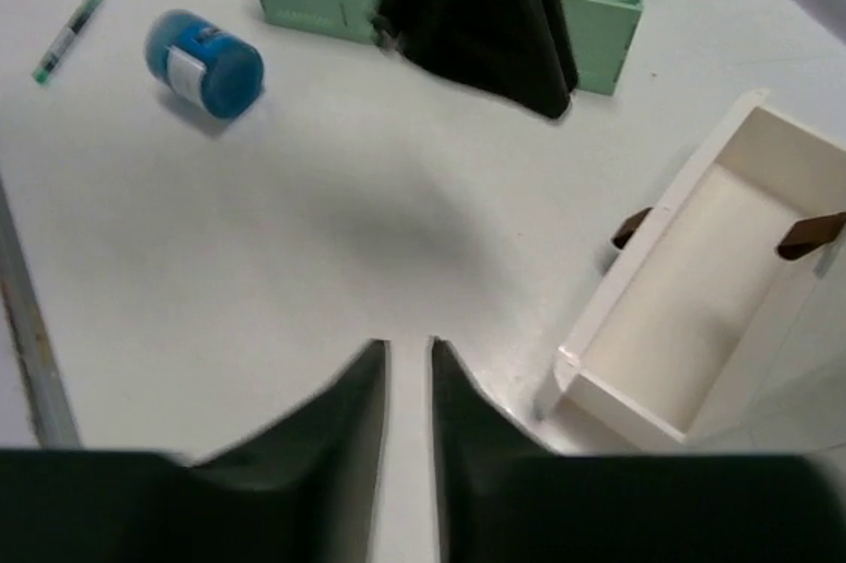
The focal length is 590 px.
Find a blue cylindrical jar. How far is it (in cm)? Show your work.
Pixel: (211, 68)
Edge pixels: (184, 96), (223, 32)
Span in pixels = √((223 − 184)² + (96 − 32)²) = 75 px
True span ≈ 5.9 cm
Depth = focal length × true span ÷ span in pixels = 590 × 5.9 ÷ 75 = 46.4 cm
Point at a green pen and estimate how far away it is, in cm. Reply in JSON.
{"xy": [77, 23], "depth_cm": 55.5}
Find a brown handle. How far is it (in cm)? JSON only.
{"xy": [810, 234], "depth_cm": 30.8}
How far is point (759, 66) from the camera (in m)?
0.51
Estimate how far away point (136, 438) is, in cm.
39.6
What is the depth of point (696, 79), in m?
0.51
